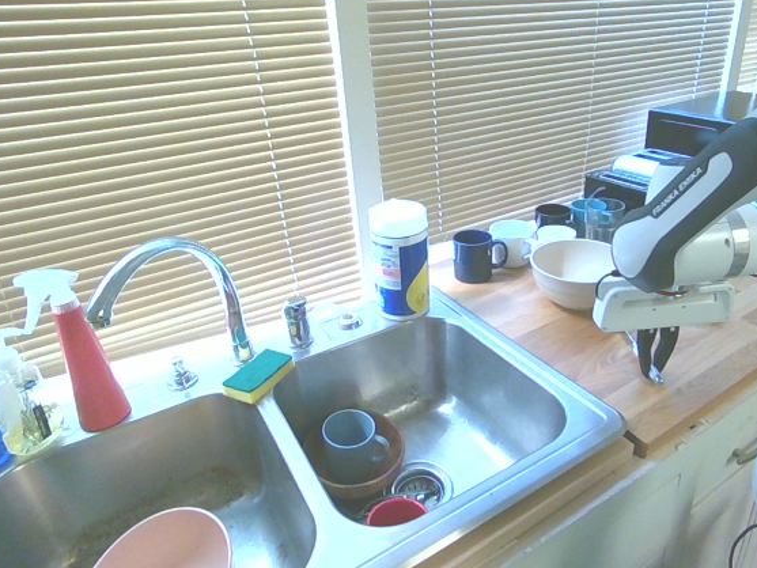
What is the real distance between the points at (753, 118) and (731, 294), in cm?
37.0
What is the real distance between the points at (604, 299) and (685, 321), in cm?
13.3
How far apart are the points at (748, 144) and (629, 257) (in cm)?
18.7
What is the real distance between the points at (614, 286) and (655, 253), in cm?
18.3
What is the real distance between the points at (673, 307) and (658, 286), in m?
0.197
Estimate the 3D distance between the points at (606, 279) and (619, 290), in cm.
2.3
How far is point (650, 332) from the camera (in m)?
0.805
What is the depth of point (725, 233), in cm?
61.0
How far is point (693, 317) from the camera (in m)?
0.789
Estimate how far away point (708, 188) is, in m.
0.518
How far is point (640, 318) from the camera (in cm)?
78.5
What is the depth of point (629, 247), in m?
0.622
